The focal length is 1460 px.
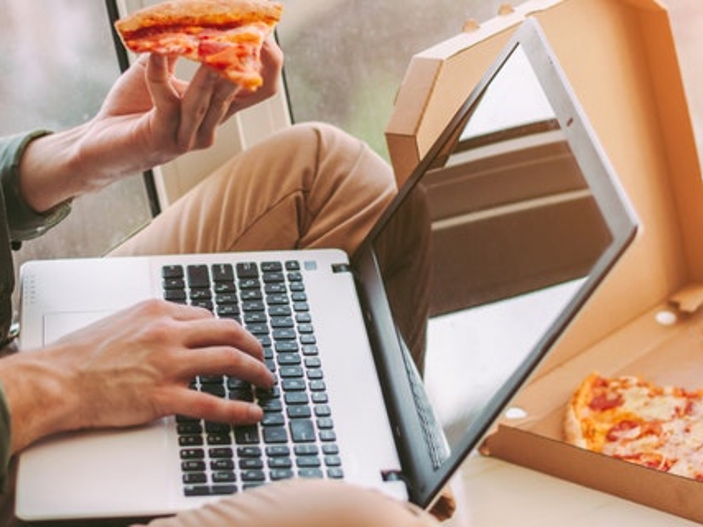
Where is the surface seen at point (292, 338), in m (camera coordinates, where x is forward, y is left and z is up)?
(1.43, 0.06, -0.07)

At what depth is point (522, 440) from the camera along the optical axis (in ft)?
5.95

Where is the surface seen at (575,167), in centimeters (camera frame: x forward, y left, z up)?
(132, -20, 9)

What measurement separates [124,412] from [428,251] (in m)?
0.37

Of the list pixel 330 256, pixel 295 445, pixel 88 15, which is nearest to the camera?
pixel 295 445

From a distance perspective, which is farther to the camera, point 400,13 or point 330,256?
point 400,13

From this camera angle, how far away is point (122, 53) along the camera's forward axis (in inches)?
79.1

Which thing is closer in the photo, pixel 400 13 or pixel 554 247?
pixel 554 247

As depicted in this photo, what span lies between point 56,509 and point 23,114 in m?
0.90

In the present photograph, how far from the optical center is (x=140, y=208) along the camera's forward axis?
212cm

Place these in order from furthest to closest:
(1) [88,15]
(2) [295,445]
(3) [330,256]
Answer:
(1) [88,15] > (3) [330,256] > (2) [295,445]

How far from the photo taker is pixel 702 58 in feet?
7.87

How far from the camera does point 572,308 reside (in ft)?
3.79

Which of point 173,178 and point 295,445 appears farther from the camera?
point 173,178

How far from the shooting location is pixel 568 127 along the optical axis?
1342mm

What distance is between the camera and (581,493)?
1.76 m

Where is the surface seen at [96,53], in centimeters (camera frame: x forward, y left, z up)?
(201, 35, 29)

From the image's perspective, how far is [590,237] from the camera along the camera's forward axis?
4.01 feet

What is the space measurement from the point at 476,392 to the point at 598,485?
20.4 inches

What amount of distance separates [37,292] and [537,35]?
1.87 ft

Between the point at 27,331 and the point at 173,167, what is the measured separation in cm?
66

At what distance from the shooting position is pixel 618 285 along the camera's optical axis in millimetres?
2045

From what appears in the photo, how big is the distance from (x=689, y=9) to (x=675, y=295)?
521mm
